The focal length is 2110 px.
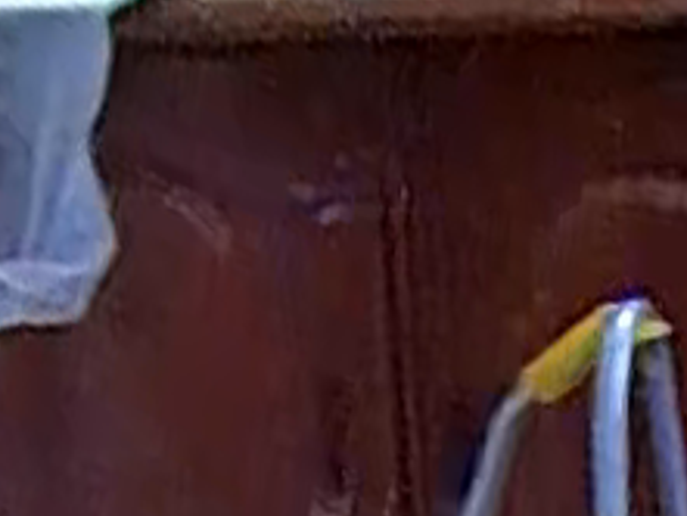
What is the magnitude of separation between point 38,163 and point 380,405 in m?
0.289

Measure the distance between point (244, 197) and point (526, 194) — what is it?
0.593 feet

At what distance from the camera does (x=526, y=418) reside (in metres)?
1.210

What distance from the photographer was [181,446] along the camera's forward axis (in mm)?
1387

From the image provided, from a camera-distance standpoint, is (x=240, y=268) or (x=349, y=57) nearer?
(x=349, y=57)

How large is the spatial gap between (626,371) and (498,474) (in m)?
0.161

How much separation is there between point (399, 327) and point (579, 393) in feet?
0.474

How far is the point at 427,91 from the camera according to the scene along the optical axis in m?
1.129

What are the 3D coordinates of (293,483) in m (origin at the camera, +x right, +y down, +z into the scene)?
(-0.032, 0.144, 1.348)

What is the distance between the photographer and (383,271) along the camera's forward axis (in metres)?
1.237

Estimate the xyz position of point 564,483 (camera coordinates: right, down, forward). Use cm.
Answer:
(12.8, 13.1, 121.3)

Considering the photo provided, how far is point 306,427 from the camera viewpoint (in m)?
1.329

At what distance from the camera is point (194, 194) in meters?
1.255

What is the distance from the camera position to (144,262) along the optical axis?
1.303 meters

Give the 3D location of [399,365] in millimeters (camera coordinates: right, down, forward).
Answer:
(34, 65, 1268)

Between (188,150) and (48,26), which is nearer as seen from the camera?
(48,26)

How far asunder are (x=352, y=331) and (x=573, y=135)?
0.205 metres

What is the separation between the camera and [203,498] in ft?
4.558

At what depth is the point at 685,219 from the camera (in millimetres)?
1291

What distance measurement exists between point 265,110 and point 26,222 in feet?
0.514
